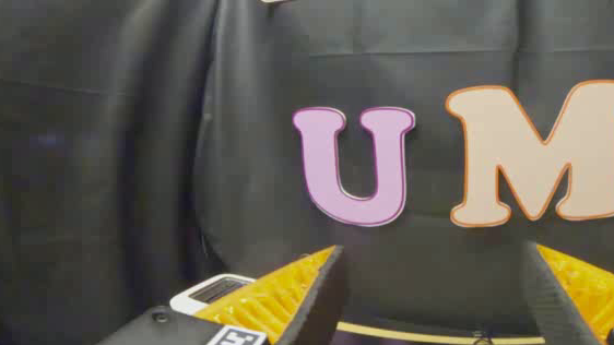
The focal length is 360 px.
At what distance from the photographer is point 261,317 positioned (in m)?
0.105

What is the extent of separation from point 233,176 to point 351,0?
596mm

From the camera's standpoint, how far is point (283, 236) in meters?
0.925

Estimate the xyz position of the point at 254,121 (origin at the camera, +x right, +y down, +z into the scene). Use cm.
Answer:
(-14.1, -14.3, 92.1)

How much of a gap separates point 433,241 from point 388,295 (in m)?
0.205

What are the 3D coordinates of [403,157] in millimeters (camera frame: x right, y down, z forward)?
(191, -33, 693)

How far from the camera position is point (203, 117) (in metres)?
1.000

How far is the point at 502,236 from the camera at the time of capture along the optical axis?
24.02 inches

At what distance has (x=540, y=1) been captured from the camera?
0.500 metres

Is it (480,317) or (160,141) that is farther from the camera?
(160,141)

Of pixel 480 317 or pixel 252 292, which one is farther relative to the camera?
pixel 480 317

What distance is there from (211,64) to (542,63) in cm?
86.5

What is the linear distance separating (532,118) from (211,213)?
2.883ft

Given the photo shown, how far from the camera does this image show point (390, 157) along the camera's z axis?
0.707 m

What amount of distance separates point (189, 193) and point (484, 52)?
87.6cm

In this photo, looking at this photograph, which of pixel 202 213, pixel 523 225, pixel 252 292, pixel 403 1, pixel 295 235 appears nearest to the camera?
pixel 252 292

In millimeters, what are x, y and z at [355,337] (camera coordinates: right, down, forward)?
(48, 299, 508)

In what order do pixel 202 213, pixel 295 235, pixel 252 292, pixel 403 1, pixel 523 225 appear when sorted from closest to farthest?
1. pixel 252 292
2. pixel 523 225
3. pixel 403 1
4. pixel 295 235
5. pixel 202 213

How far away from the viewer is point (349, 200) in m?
0.787

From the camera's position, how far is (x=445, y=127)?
0.635 metres

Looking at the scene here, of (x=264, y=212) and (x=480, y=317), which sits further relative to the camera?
(x=264, y=212)

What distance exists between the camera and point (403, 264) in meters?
0.741

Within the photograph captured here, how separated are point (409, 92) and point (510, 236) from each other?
38.8 centimetres
